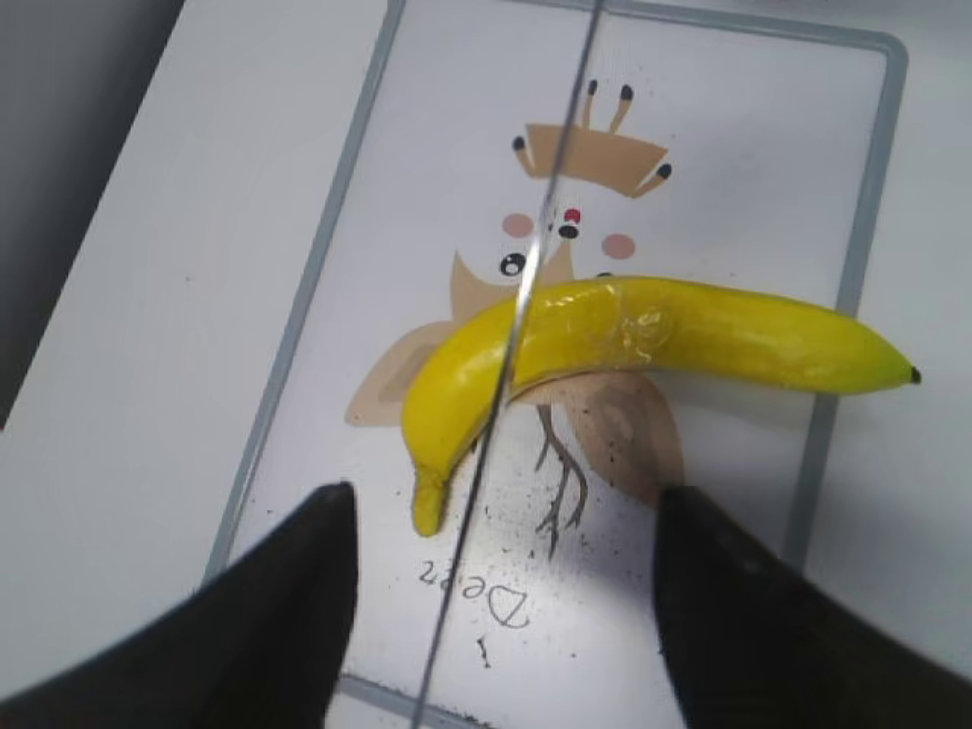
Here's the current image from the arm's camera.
**Question:** Tell me how far the end effector's fingertips are from the banana. Measure in m.
**Answer:** 0.155 m

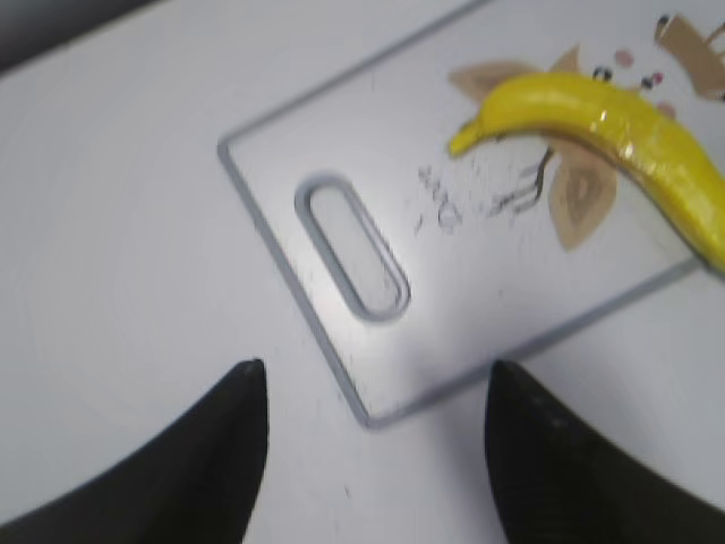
**Question:** Tell me how far the end effector's fingertips are from the banana. Measure in m.
**Answer:** 0.251 m

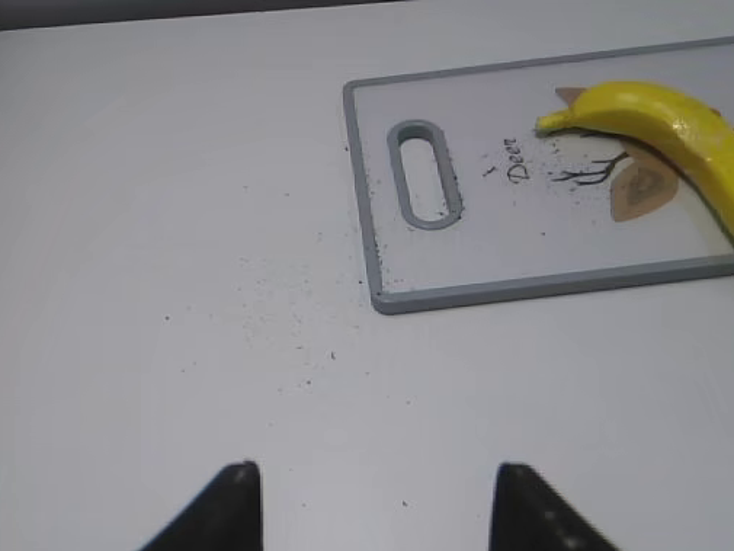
**Question:** Tell me how far the end effector's fingertips are from the banana. Measure in m.
**Answer:** 0.402 m

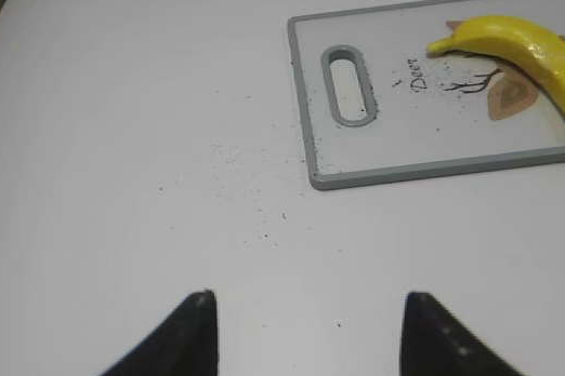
**Question:** Tell me how far the end effector's fingertips are from the banana. Measure in m.
**Answer:** 0.402 m

